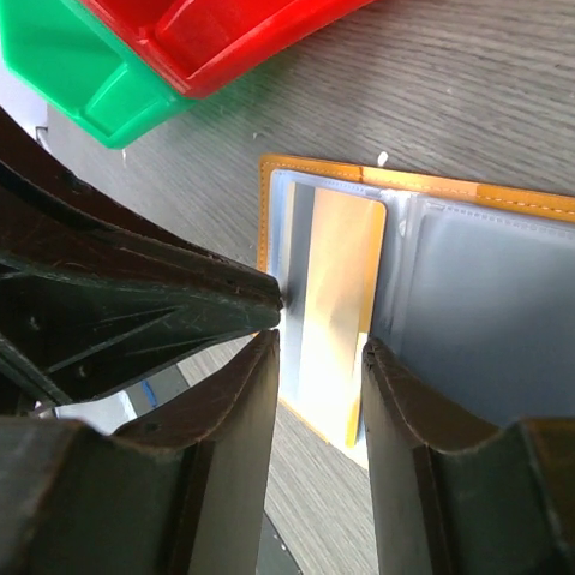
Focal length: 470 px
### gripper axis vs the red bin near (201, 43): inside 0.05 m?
no

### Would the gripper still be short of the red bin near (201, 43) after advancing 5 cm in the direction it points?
yes

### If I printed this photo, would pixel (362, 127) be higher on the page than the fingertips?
yes

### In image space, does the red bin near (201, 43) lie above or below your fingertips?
above

